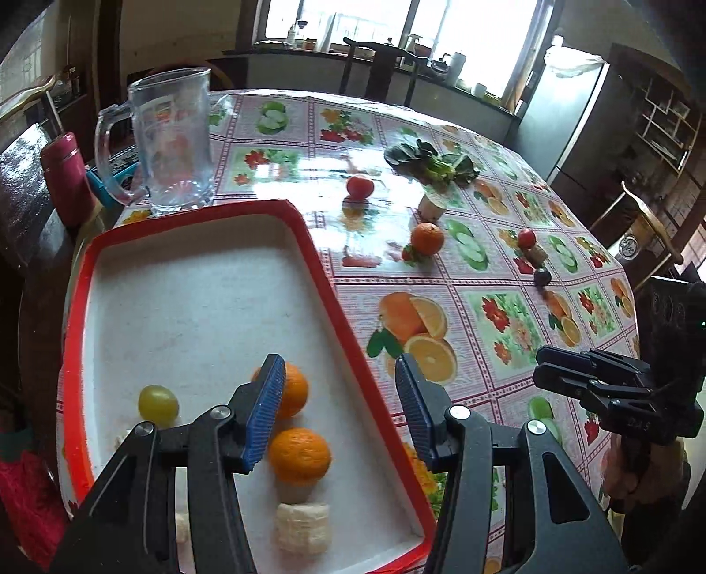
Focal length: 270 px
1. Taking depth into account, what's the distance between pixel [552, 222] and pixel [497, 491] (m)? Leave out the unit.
0.528
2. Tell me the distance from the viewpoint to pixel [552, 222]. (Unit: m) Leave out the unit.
0.430
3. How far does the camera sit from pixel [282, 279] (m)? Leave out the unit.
0.225
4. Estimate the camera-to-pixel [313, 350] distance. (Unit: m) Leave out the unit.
0.193
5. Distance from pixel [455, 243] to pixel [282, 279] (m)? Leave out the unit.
0.216
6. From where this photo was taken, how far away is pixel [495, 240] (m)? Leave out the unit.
0.340
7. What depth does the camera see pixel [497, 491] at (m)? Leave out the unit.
0.143
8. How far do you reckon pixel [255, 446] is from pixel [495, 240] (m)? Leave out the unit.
0.386
